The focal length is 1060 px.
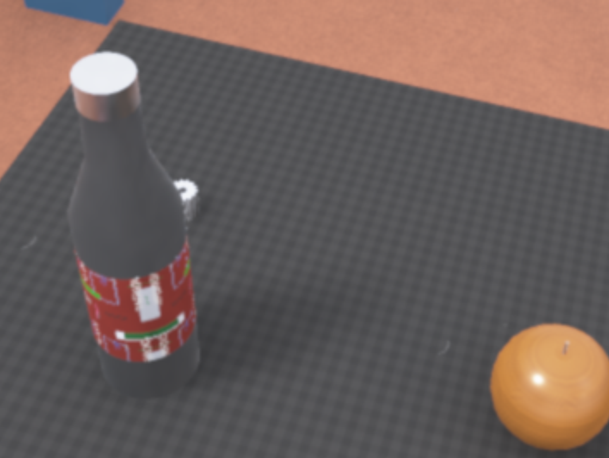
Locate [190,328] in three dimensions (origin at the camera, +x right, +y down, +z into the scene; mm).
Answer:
(-67, 58, 635)

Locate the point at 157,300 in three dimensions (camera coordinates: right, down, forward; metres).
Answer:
(-0.080, 0.039, 0.590)

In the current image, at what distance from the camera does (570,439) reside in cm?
59.6

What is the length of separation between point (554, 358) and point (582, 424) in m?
0.04

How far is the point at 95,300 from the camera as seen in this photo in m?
0.59

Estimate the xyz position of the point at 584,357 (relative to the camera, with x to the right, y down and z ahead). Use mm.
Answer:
(160, 74, 595)

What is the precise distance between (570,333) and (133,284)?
0.25m

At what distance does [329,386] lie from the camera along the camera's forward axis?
2.172 feet

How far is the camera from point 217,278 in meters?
0.72

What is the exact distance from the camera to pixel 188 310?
62.3 centimetres

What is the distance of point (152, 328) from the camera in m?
0.60

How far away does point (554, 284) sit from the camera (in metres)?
0.72

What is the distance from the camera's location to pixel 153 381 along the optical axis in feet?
2.11

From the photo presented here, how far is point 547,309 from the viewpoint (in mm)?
702

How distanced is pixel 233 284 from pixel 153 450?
0.426ft
